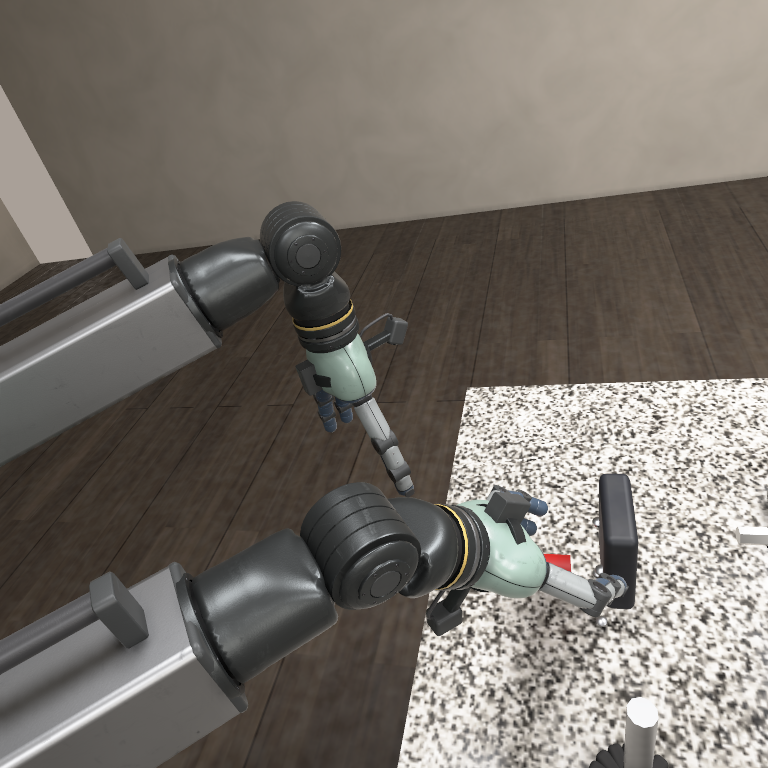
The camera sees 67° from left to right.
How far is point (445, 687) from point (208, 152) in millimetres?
4183

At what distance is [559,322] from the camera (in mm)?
2660

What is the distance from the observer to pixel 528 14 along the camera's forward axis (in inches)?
125.32

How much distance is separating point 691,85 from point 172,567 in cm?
382.3

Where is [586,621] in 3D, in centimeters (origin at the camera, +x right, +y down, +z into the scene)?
(22.1, 25.9, 63.8)

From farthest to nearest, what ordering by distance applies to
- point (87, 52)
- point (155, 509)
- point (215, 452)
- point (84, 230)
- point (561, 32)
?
point (84, 230) > point (87, 52) > point (561, 32) > point (215, 452) > point (155, 509)

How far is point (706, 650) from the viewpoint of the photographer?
0.588 m

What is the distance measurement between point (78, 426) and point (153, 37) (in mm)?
2546

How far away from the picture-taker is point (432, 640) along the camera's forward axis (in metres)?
0.658

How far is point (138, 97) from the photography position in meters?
3.957

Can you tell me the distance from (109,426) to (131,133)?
243.9 cm

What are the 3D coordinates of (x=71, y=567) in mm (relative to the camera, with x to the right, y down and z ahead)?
(-1114, 654, 2084)

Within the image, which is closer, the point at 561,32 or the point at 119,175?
the point at 561,32

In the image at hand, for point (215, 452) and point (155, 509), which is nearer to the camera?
point (155, 509)

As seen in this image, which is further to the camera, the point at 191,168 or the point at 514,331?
the point at 191,168

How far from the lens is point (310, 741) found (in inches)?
56.43

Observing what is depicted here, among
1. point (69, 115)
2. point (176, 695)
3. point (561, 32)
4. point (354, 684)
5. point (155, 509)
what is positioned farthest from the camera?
point (69, 115)

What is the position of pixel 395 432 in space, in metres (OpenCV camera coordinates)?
(0.045, 0.190, 2.293)

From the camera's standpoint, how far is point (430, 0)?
3.244 m

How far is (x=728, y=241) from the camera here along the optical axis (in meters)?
2.912

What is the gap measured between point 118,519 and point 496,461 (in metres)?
1.858

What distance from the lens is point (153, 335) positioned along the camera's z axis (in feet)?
1.550

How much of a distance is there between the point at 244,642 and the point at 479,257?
3.235 m
